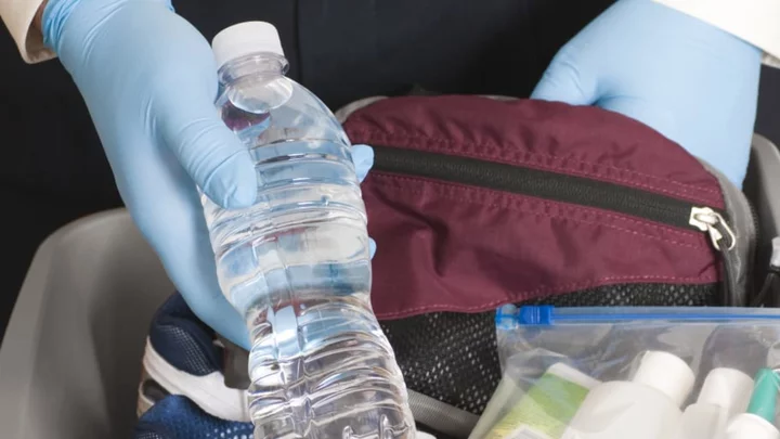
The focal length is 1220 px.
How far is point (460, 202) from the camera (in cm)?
56.7
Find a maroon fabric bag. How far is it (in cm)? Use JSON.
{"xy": [529, 230], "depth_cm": 55.4}
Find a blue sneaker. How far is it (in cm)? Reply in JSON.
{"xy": [185, 375], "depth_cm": 58.0}
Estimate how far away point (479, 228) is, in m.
0.559
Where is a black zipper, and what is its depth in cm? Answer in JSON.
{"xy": [560, 191], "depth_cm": 55.4}
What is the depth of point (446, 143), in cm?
57.9
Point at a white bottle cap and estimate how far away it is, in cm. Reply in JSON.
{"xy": [245, 41], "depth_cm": 49.8}
